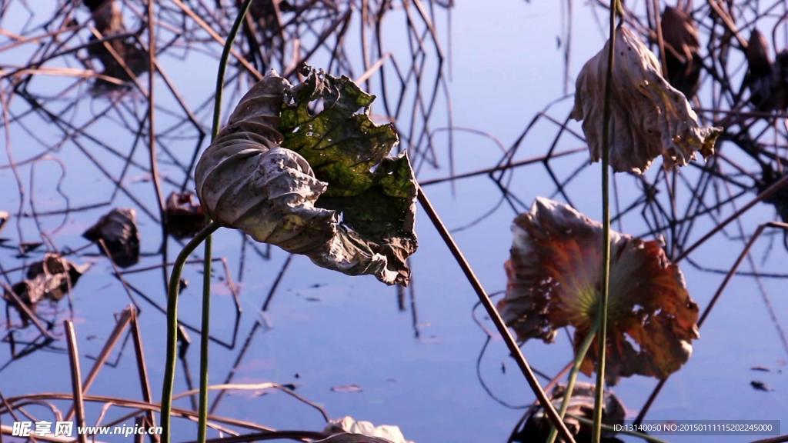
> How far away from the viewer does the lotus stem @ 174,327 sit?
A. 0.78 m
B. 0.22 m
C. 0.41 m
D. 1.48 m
D.
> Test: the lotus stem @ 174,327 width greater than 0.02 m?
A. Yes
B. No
B.
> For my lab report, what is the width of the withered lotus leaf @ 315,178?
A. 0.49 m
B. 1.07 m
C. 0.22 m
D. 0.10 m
C.
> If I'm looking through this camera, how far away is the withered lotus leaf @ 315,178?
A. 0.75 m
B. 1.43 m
B.
